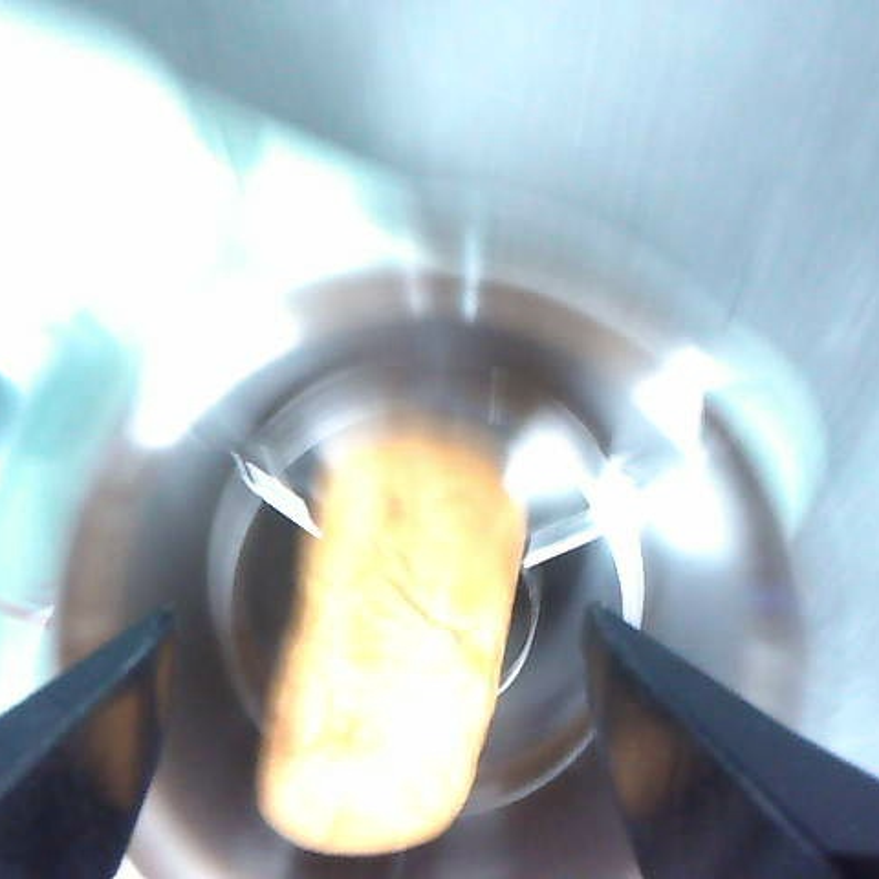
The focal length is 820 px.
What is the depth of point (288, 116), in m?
0.291
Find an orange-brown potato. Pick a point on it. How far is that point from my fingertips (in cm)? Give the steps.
Where the fingertips would meet: pixel (384, 635), depth ≈ 12.3 cm
Orange-brown potato: pixel (392, 632), depth ≈ 16.7 cm
Forward = object depth − fingertip depth = 16.7 − 12.3 = 4.4 cm
Right of the fingertips ≈ 0.2 cm
Down from the fingertips ≈ 1.0 cm
Distance = √(forward² + right² + down²) = √(4.4² + 0.2² + 1.0²) = 4.5 cm
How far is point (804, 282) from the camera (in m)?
0.278
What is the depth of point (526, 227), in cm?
28.6
